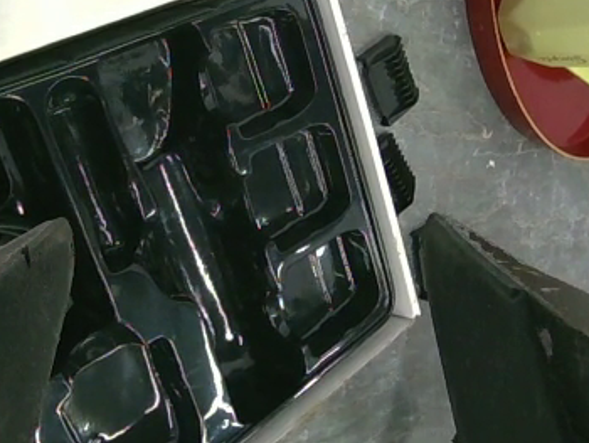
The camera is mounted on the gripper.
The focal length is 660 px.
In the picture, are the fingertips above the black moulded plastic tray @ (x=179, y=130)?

no

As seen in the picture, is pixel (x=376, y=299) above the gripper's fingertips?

no

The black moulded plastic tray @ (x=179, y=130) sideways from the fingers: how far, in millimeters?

left: 32

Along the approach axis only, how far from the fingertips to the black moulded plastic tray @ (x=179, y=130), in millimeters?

115

